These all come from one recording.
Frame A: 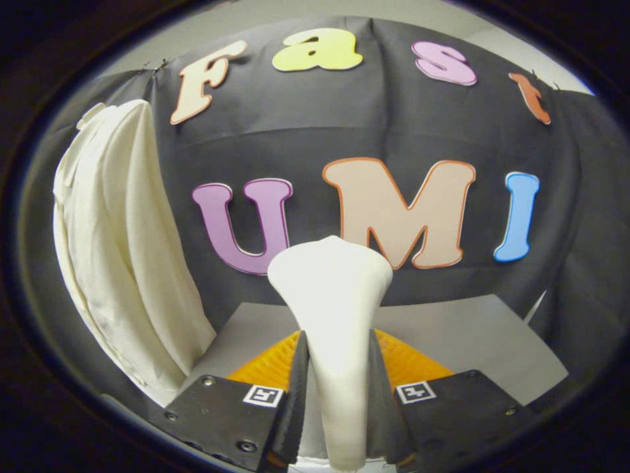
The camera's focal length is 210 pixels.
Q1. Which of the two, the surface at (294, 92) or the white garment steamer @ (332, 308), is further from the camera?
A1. surface at (294, 92)

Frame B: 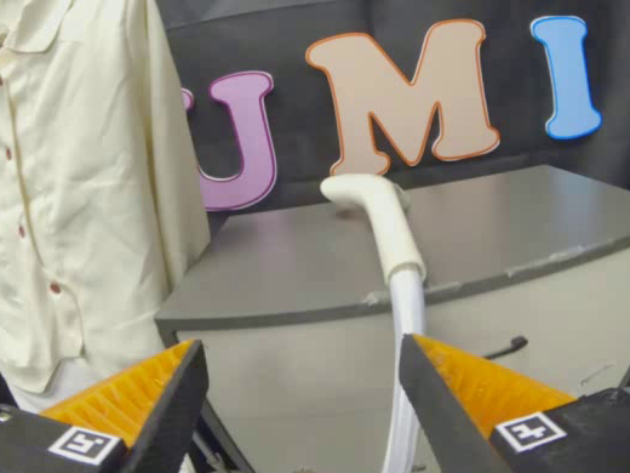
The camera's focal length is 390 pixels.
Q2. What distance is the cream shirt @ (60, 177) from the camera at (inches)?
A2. 13.7

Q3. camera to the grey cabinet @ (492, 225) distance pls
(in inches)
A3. 16.6

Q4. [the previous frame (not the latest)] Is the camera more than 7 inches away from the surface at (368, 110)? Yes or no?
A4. yes

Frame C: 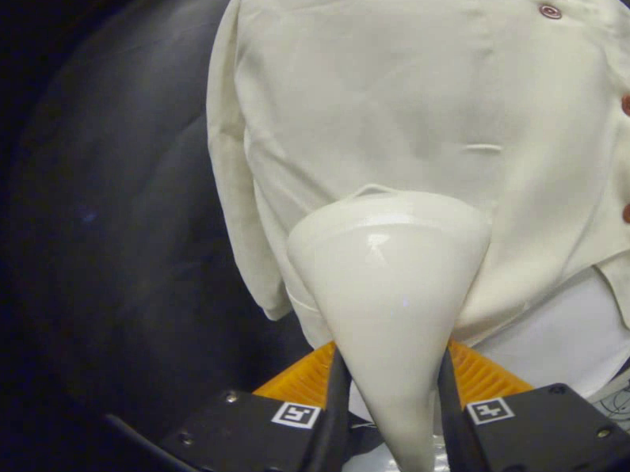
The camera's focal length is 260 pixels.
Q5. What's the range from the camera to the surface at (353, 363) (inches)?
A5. 4.3

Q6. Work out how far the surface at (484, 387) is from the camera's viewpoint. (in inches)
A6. 2.6

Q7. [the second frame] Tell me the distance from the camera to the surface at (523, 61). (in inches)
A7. 24.1

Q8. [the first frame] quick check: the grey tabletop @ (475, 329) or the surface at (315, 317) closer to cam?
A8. surface at (315, 317)

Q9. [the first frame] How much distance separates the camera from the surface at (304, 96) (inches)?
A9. 14.8

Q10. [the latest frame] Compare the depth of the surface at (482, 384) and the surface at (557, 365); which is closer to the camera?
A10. surface at (482, 384)

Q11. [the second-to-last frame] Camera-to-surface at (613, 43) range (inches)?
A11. 22.0

